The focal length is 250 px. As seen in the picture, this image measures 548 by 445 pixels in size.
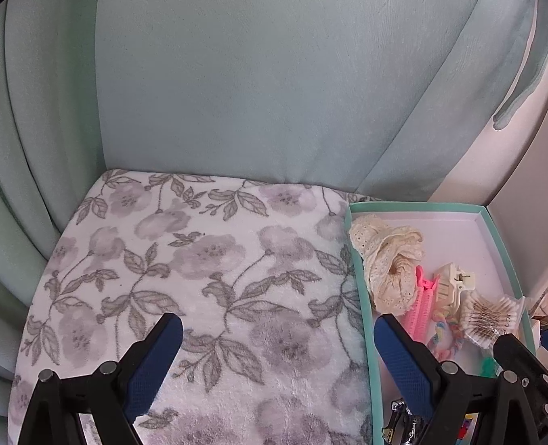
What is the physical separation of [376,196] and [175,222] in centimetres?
28.1

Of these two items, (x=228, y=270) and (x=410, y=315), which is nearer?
(x=410, y=315)

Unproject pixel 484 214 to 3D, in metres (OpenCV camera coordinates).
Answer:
(0.313, -0.022, 0.272)

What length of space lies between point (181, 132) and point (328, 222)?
22.2 cm

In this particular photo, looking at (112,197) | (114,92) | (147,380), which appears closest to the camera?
(147,380)

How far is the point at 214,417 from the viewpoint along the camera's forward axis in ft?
0.506

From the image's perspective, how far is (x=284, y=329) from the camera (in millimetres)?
216

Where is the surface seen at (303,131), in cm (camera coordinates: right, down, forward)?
(3.4, -10.9, 28.1)

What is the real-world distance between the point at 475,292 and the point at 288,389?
0.742 ft

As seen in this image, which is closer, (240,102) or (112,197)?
(240,102)

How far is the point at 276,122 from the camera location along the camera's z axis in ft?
0.900

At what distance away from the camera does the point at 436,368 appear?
0.060 m

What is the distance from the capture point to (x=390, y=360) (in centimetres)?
8.4

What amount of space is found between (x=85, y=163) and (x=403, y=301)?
0.452m

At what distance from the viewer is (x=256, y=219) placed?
0.305 m

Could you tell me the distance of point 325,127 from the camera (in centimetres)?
27.1

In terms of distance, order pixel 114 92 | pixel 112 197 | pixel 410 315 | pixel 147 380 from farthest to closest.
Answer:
pixel 112 197, pixel 114 92, pixel 410 315, pixel 147 380

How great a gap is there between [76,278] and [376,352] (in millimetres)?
330

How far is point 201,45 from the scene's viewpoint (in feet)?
0.649

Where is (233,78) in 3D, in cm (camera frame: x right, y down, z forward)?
(-4.3, -15.5, 23.1)

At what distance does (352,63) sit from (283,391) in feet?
1.031

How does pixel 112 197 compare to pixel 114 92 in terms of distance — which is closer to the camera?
pixel 114 92

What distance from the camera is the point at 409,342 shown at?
77 mm
